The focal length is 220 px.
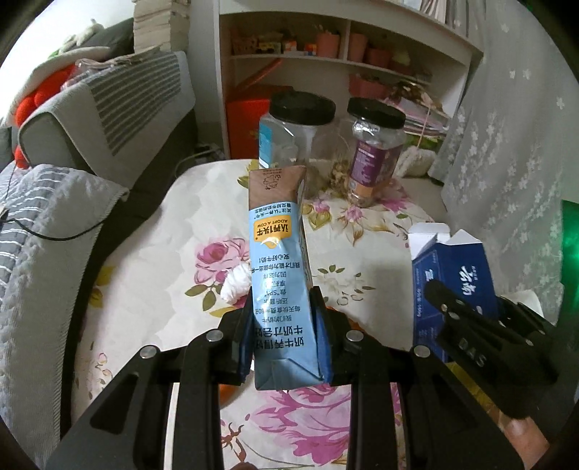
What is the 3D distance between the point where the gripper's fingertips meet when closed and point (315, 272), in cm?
15.7

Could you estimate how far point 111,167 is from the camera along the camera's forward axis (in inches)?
15.04

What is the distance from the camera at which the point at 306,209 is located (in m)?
0.351

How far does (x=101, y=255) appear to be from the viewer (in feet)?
0.900

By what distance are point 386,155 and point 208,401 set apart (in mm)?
344

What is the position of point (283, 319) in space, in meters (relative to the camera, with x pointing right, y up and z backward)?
(-0.001, -0.035, -0.093)

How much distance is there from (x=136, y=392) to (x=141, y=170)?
63.9cm

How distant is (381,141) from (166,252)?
0.352 meters

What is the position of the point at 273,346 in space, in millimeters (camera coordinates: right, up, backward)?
(-5, -46, -88)

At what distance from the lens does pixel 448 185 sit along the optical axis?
733 mm

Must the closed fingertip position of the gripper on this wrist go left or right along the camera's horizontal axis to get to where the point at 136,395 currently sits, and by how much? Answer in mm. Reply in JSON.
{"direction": "left", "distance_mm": 43}

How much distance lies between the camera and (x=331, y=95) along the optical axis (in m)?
0.993

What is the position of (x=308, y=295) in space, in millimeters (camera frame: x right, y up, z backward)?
(10, -25, -98)

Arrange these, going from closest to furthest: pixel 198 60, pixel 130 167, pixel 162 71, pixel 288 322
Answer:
pixel 288 322 < pixel 130 167 < pixel 162 71 < pixel 198 60

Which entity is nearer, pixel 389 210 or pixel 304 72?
pixel 389 210

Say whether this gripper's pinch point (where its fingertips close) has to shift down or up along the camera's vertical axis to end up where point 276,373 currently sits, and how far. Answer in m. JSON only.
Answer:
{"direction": "down", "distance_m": 0.023}

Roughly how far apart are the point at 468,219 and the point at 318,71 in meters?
0.949

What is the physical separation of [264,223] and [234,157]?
82.4cm

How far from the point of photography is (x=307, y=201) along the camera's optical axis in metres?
0.365

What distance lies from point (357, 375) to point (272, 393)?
0.176m

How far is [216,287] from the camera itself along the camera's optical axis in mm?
261

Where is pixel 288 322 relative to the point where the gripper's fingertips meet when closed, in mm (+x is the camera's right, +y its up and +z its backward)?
(1, -2, 38)

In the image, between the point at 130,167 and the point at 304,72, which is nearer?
the point at 130,167

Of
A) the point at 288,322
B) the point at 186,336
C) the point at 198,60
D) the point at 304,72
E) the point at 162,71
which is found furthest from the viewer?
the point at 304,72

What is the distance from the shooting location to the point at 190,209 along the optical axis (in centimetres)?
34.5

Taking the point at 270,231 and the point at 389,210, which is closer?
the point at 270,231

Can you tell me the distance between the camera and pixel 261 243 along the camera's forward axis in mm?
107
